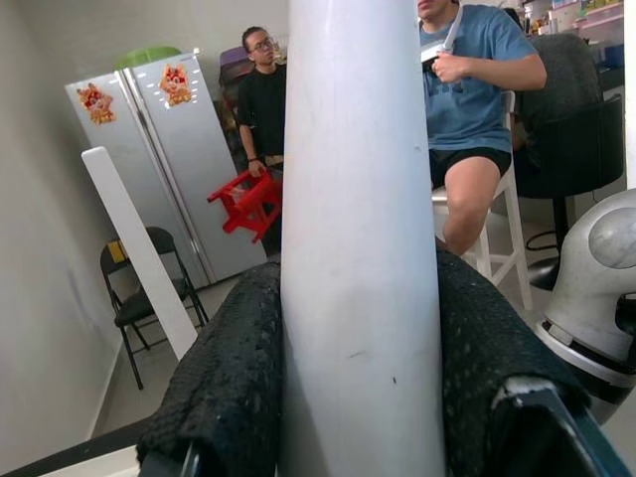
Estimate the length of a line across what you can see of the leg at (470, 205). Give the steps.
Physical span ≈ 10.2 cm
Edge pixels: (448, 198), (487, 211)
Apparent span = sqrt((487 - 448)^2 + (211 - 198)^2) = 41 px
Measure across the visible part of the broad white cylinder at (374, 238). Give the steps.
Physical span ≈ 2.9 cm
Edge pixels: (283, 238), (433, 238)
Apparent span = 433 - 283 = 150 px
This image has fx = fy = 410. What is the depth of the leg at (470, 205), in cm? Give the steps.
Distance = focal length * physical span / apparent span = 410 * 10.2 / 41 = 102.0 cm
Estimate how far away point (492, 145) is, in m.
1.059
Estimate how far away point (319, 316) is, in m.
0.072
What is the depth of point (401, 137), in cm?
7.7
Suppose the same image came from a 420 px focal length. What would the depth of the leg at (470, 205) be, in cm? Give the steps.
Distance = focal length * physical span / apparent span = 420 * 10.2 / 41 = 104.5 cm
